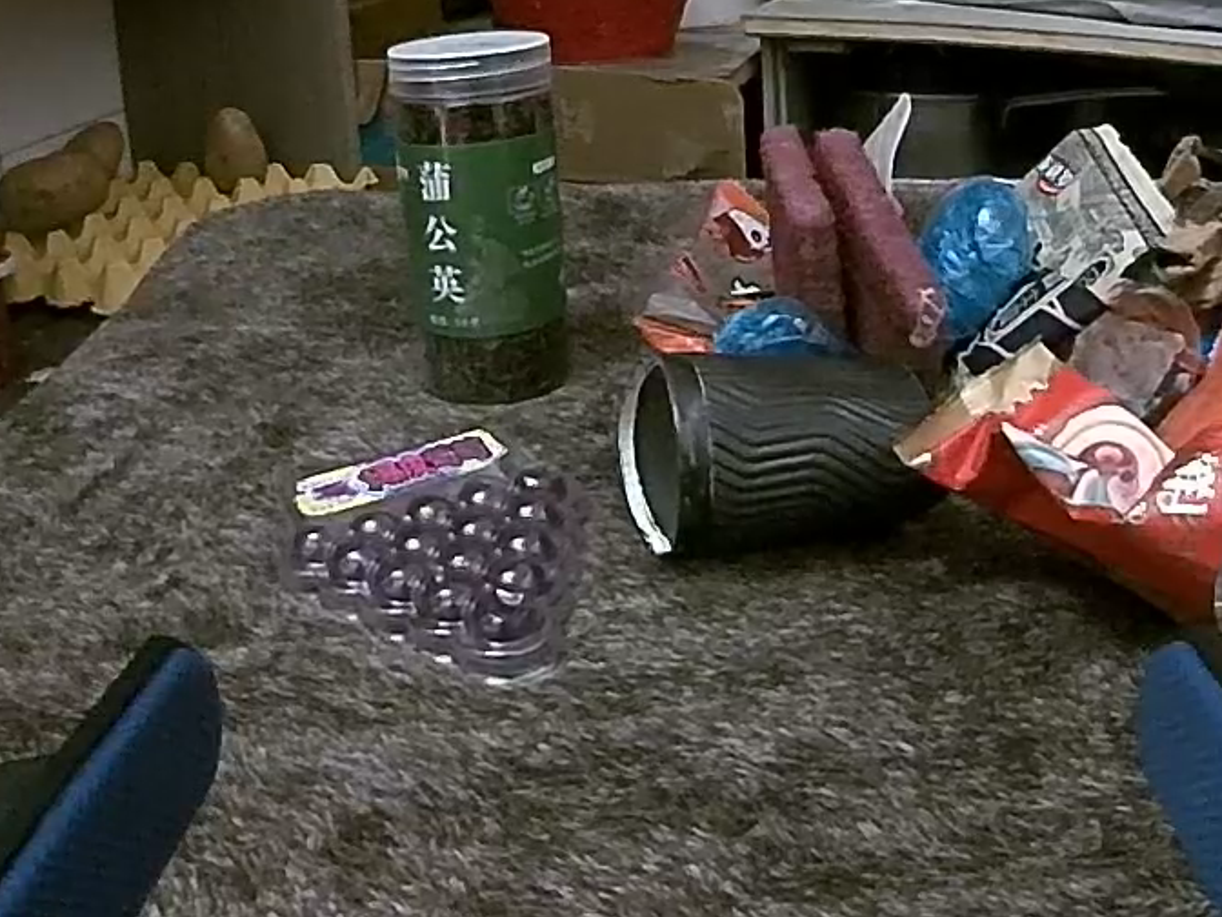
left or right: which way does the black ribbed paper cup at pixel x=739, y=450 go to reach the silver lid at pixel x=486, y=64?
Left
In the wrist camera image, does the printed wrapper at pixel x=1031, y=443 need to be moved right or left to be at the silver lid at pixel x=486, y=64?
Left
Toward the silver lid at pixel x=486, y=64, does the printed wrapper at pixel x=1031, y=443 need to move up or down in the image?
Up
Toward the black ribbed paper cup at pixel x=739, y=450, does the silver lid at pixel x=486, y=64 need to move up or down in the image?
Down
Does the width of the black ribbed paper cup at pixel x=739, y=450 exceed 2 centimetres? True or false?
True
